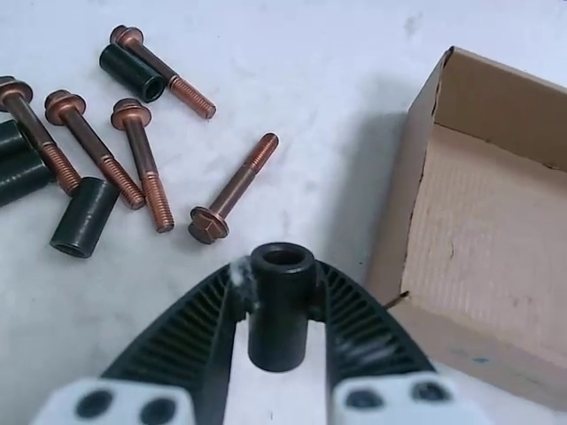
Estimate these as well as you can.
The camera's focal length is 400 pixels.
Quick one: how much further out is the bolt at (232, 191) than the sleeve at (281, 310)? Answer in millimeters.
84
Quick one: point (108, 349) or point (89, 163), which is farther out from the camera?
point (89, 163)
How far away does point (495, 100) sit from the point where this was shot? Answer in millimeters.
225
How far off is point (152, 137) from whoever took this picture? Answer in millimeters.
220
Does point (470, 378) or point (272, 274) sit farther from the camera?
point (470, 378)
